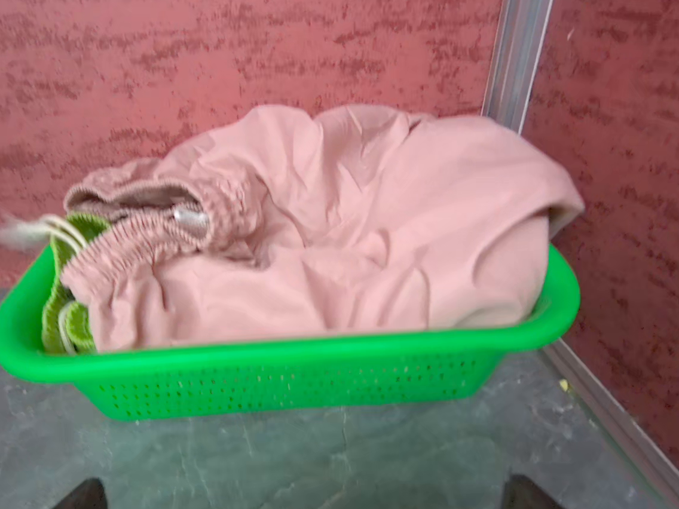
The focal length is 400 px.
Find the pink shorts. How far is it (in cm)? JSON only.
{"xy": [320, 223], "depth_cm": 36.2}
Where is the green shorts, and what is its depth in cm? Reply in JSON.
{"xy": [56, 318], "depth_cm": 28.3}
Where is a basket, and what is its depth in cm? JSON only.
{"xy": [289, 385], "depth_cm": 26.7}
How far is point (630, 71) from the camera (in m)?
0.304
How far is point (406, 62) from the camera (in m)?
0.415
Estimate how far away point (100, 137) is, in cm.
41.1
